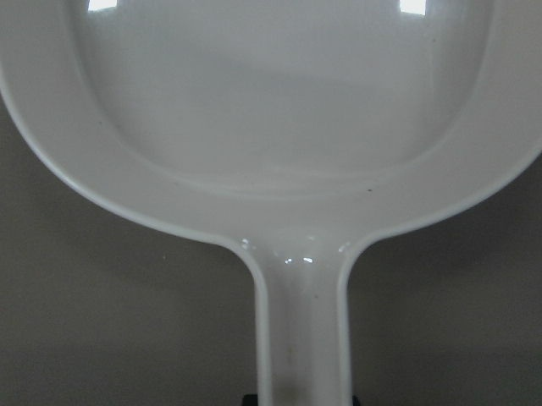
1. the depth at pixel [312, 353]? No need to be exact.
It's 0.16m away.
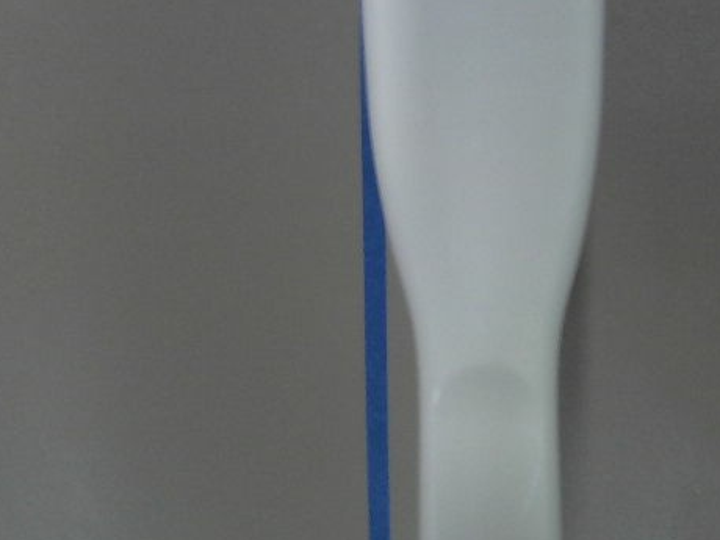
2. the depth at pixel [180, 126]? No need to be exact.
It's 0.32m away.
